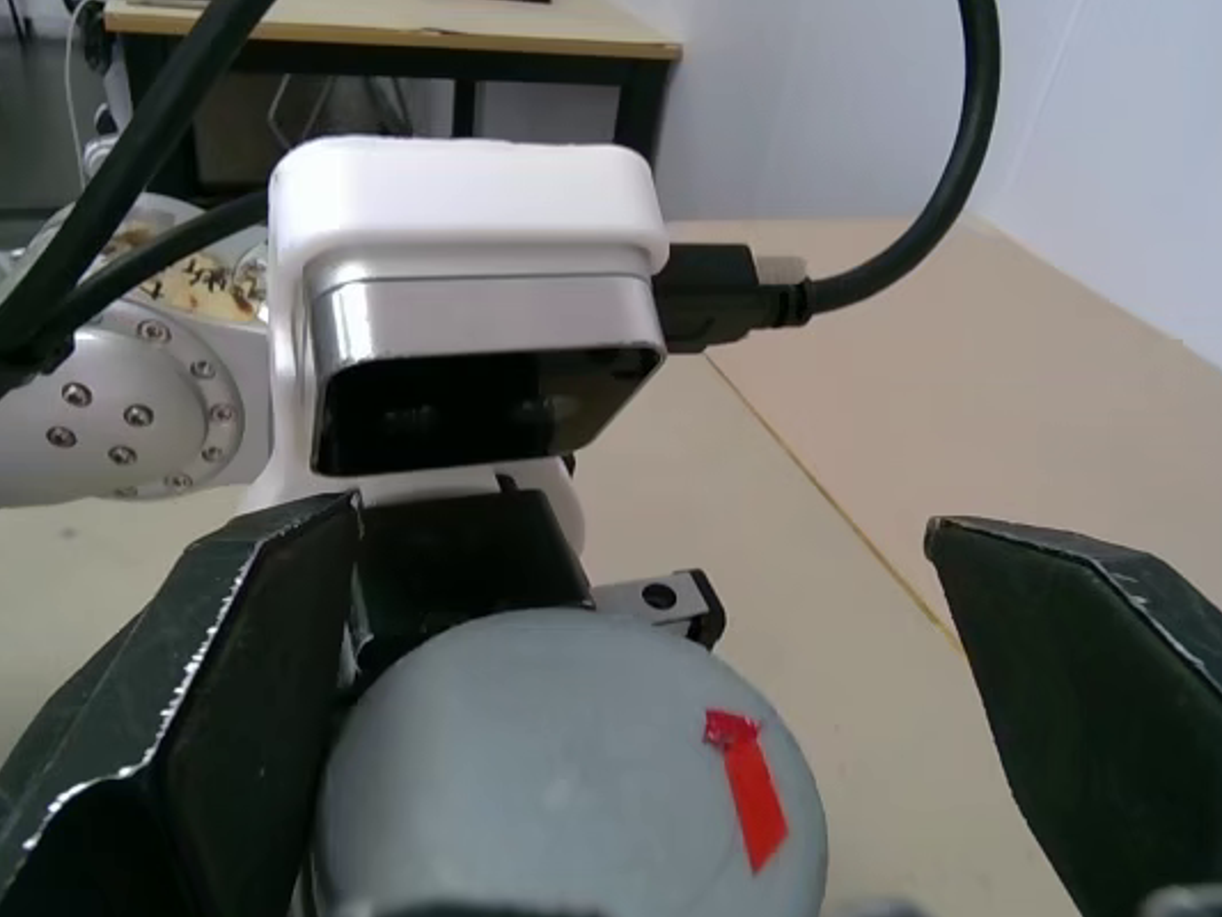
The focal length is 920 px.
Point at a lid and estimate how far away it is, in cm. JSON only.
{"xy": [572, 817], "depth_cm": 8.3}
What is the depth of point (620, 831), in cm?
8.3
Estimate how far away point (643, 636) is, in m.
0.10
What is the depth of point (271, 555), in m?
0.07
